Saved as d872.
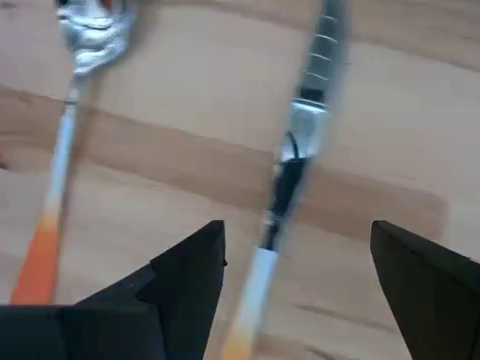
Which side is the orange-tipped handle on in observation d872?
Left.
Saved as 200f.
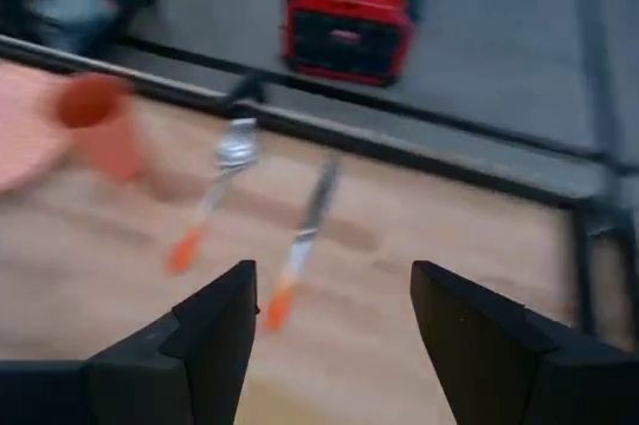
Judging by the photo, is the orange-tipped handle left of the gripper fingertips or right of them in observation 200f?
Left.
